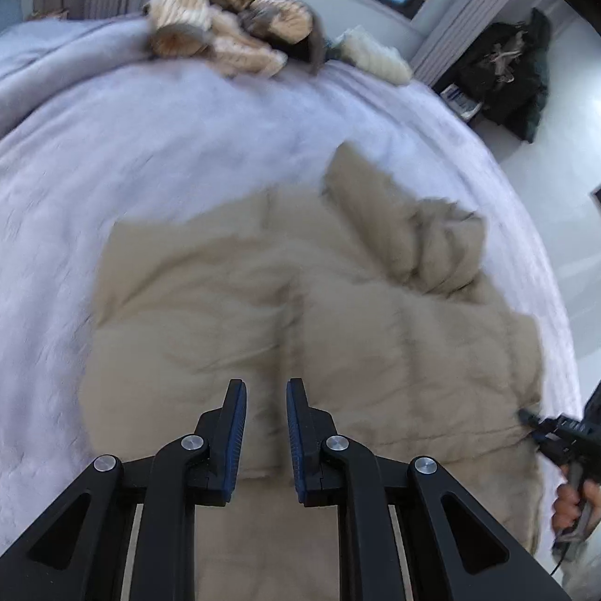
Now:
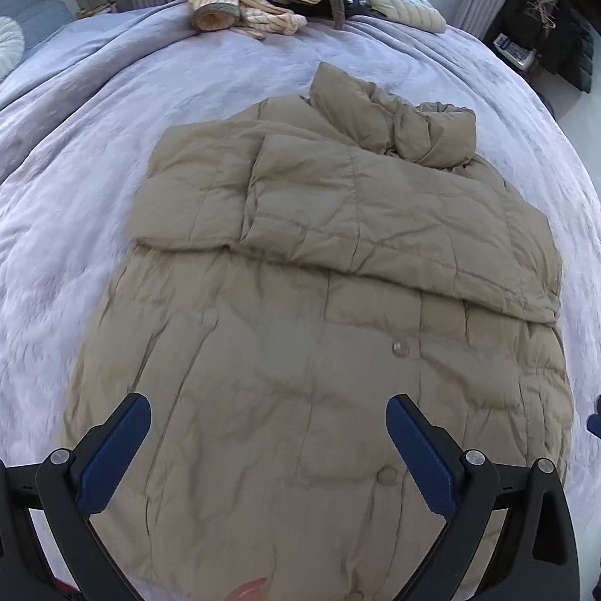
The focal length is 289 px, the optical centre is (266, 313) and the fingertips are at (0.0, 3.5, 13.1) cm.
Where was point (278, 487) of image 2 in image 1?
out of view
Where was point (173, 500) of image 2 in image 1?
out of view
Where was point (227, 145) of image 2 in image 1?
[233, 283]
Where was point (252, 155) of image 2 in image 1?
[274, 302]
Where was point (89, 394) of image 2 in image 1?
out of view
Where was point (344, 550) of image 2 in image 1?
out of view
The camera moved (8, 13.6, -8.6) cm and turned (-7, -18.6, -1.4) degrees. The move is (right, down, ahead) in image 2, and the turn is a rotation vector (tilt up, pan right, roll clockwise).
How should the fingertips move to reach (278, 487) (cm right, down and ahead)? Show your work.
Same point in image 1: out of view, so can't triangulate
Depth by eye ~ 17.2 cm
Right of the camera ~ 0.8 cm
Down from the camera ~ 11.9 cm
Offset = (right, down, depth) - fingertips = (0.8, 11.9, 17.2) - (0.0, 3.5, 13.1) = (0.8, 8.4, 4.1) cm
Would the fingertips close on that exact spot? no
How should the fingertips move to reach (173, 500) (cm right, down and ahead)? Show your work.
Same point in image 1: out of view, so can't triangulate
Depth by eye ~ 16.1 cm
Right of the camera ~ -6.4 cm
Down from the camera ~ 12.9 cm
Offset = (right, down, depth) - fingertips = (-6.4, 12.9, 16.1) - (0.0, 3.5, 13.1) = (-6.4, 9.4, 3.0) cm
Would the fingertips close on that exact spot? no
